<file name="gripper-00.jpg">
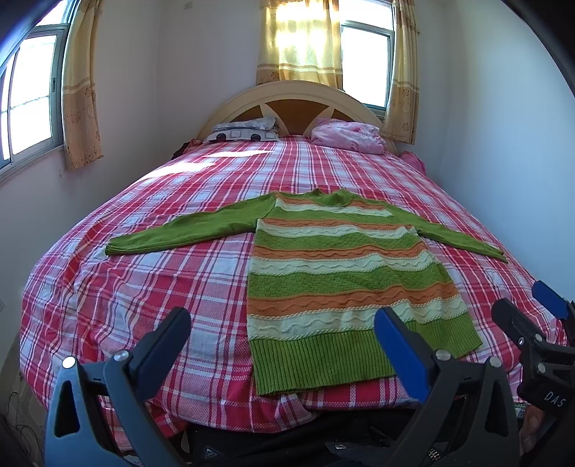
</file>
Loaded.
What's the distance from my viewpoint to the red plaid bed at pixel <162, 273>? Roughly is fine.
0.36 meters
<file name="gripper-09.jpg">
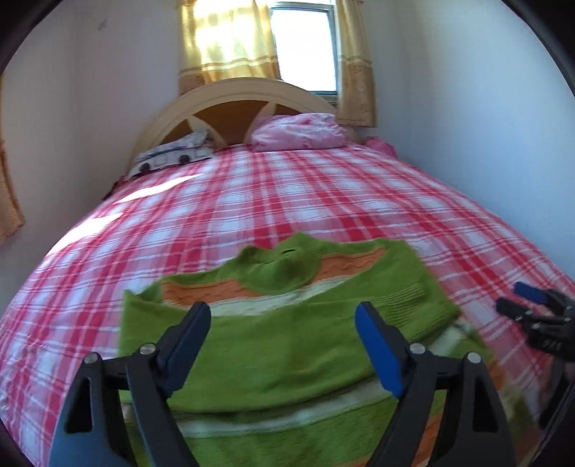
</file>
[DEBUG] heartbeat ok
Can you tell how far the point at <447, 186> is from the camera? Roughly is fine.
0.64 meters
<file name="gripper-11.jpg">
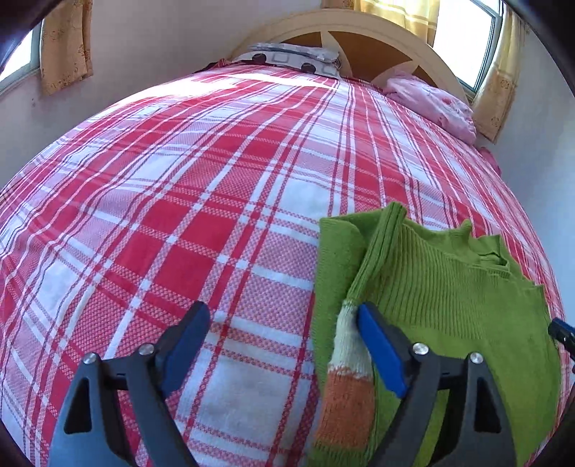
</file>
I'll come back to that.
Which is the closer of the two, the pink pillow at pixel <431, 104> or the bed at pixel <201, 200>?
the bed
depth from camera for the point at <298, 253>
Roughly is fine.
0.15 meters
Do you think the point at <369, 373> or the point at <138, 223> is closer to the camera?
the point at <369, 373>
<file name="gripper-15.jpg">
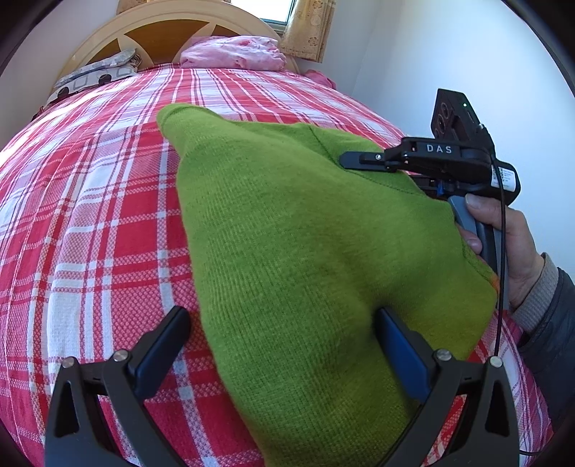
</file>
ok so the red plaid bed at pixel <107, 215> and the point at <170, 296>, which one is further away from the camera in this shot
the red plaid bed at pixel <107, 215>
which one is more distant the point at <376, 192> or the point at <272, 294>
the point at <376, 192>
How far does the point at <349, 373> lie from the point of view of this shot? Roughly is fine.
0.08 meters
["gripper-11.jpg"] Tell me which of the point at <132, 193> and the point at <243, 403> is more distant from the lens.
the point at <132, 193>
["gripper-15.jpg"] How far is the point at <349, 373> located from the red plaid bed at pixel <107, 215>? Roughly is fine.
0.19 meters
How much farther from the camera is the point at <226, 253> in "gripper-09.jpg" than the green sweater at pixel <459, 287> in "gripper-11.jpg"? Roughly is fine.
0.24 meters
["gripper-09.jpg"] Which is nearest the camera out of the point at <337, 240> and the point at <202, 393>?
the point at <202, 393>
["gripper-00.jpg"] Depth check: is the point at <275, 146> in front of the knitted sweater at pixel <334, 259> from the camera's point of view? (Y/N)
N
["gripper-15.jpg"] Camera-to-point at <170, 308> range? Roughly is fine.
0.11 meters
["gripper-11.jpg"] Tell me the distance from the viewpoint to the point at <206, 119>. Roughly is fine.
0.28 meters
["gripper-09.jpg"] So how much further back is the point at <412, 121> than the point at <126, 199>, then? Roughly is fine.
0.81 meters
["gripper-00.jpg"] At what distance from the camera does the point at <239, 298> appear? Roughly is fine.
0.33 meters
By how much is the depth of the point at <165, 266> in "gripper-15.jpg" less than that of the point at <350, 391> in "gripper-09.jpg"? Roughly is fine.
0.03 meters
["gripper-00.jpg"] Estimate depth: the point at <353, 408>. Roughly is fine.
0.20 meters
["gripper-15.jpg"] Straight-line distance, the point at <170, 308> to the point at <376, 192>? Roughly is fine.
0.16 meters
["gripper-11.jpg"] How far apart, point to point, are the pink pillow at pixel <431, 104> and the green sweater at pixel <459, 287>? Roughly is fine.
1.14 meters
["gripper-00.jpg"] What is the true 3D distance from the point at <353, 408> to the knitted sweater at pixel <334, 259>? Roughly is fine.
0.26 meters
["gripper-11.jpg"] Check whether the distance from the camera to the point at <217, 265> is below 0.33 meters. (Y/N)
Y
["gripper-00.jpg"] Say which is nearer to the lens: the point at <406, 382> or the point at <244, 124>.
the point at <406, 382>
